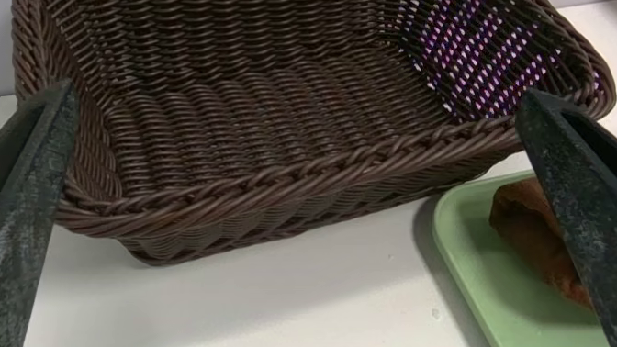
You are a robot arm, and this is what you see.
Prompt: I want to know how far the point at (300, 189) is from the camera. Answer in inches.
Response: It's about 10.1 inches away.

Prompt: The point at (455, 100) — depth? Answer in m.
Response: The camera is 0.413 metres from the point at (455, 100).

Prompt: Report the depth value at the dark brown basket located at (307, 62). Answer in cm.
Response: Approximately 43.6 centimetres.

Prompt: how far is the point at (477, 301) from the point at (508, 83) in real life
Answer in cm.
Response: Estimated: 13.5 centimetres.

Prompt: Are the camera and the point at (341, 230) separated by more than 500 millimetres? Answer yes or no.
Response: no

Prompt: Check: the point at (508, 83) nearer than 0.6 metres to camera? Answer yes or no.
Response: yes

